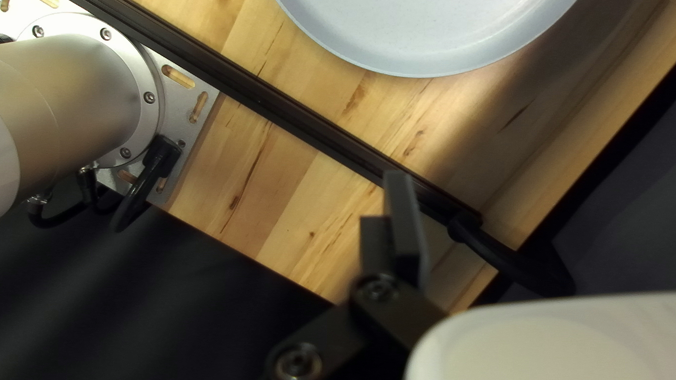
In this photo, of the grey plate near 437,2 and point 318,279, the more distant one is point 318,279.
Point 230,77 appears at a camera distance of 15.5 inches.
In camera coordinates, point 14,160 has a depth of 11.1 inches.
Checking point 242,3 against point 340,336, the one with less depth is point 340,336.
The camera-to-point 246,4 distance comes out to 15.3 inches.
